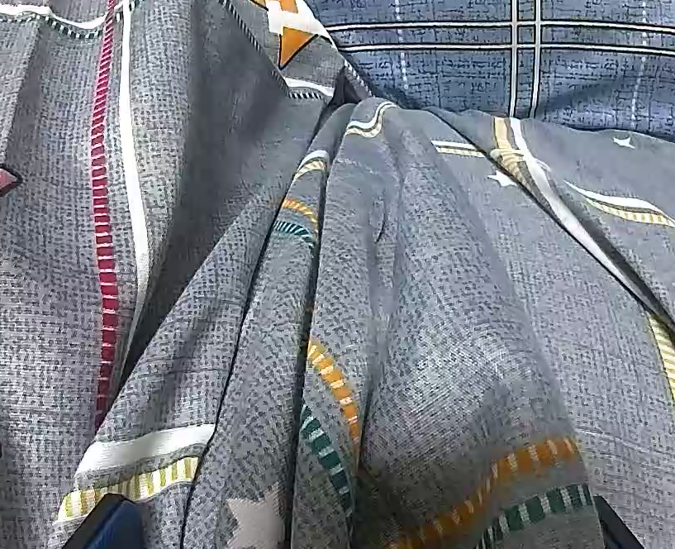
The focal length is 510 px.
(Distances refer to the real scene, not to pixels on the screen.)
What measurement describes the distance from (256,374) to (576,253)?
0.411 ft

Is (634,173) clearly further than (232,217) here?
Yes

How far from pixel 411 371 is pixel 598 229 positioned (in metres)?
0.12

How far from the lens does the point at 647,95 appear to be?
279mm

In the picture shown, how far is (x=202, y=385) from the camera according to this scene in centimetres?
11.2

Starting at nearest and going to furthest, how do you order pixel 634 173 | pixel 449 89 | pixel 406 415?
pixel 406 415 → pixel 634 173 → pixel 449 89

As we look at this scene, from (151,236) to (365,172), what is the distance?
0.279 ft

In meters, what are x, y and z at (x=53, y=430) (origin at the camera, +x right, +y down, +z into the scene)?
(-0.062, 0.031, 0.094)

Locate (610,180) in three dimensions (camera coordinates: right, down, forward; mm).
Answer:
(131, -51, 220)

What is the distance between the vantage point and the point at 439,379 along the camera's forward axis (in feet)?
0.35

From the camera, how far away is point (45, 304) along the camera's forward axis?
4.10 inches

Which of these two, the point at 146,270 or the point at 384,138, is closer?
the point at 146,270

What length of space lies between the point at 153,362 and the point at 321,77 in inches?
9.25

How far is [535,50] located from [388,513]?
0.973 feet

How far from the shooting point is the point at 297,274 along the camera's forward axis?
0.444 feet

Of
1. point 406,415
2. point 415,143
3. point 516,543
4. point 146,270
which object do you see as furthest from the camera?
point 415,143

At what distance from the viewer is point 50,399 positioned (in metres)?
0.10

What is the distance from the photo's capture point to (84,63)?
0.516 ft

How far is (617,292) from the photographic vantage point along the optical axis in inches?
6.03

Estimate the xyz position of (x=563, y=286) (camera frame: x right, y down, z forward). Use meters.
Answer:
(0.074, 0.002, 0.156)

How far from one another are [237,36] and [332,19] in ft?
0.41

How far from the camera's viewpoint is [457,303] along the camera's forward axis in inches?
4.84

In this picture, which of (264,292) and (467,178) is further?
(467,178)
